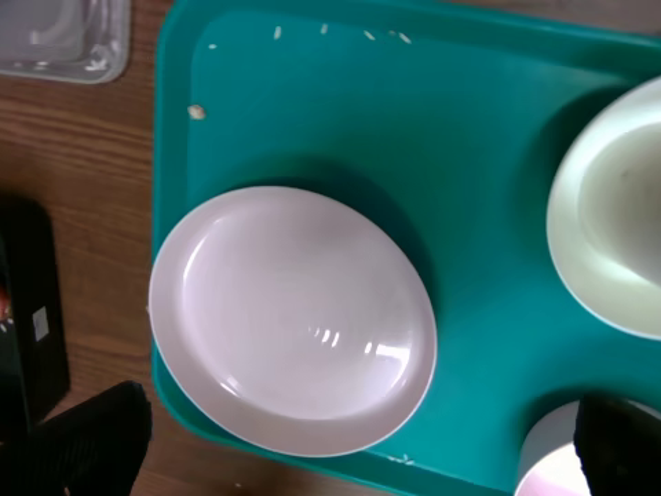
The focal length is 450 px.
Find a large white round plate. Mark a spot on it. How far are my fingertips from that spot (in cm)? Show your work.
Where the fingertips would meet: at (361, 407), depth ~ 9.5 cm
Large white round plate: at (295, 331), depth ~ 29.6 cm
Ahead = object depth - fingertip depth = 29.6 - 9.5 = 20.1 cm
Right of the fingertips ~ -4.5 cm
Down from the fingertips ~ 2.0 cm
Straight-line distance = sqrt(ahead**2 + right**2 + down**2) = sqrt(20.1**2 + (-4.5)**2 + 2.0**2) = 20.7 cm
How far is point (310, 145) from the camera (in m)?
0.259
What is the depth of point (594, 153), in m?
0.196
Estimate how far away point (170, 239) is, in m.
0.271
